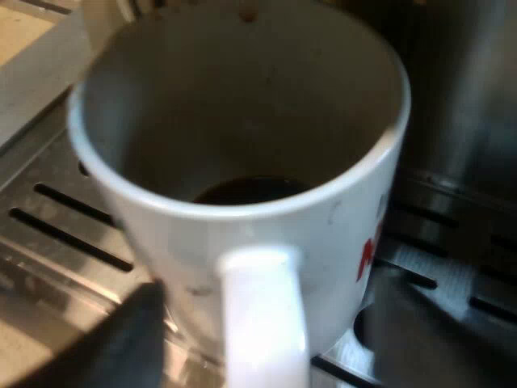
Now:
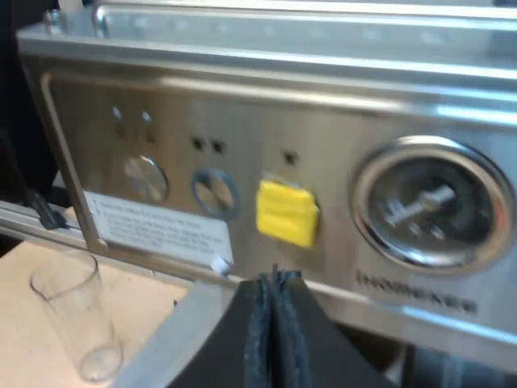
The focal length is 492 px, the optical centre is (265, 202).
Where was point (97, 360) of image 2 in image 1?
out of view
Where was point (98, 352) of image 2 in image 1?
out of view
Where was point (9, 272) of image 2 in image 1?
out of view
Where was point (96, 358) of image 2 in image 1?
out of view
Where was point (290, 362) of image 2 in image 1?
on the gripper
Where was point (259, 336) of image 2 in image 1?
on the gripper
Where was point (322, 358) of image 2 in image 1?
on the gripper
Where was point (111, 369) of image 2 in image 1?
out of view
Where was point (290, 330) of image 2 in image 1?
on the gripper
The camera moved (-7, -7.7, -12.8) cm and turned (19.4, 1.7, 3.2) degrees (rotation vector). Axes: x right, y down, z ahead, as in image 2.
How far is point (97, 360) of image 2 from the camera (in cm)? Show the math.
Match in image 1: out of view, so can't triangulate
Depth ~ 43.7 cm
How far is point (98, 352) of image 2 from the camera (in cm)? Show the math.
Match in image 1: out of view, so can't triangulate
Depth ~ 44.1 cm
